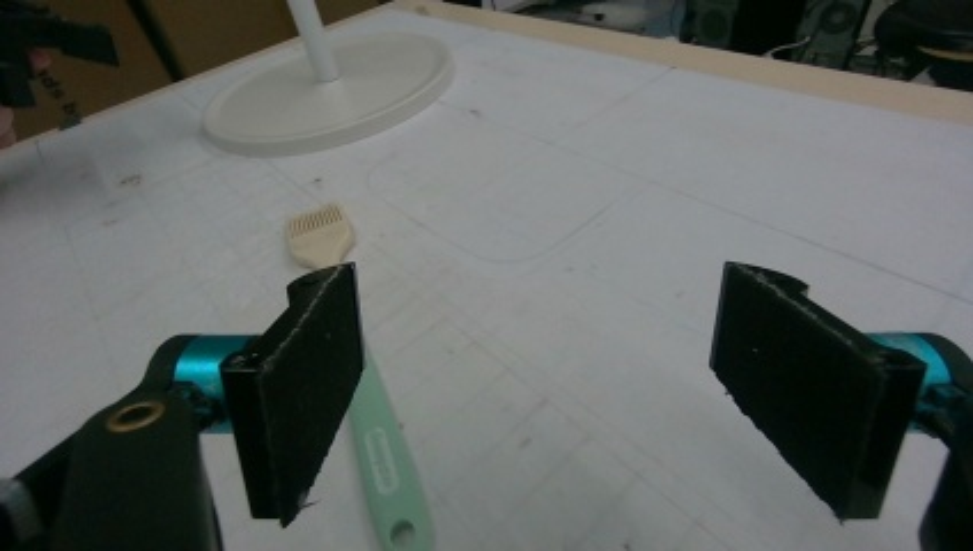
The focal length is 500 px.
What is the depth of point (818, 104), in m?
0.291
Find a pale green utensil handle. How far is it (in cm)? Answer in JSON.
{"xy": [391, 476], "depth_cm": 15.8}
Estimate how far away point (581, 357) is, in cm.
18.5
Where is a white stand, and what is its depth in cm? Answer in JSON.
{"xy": [322, 99], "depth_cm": 38.6}
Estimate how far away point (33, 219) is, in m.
0.340
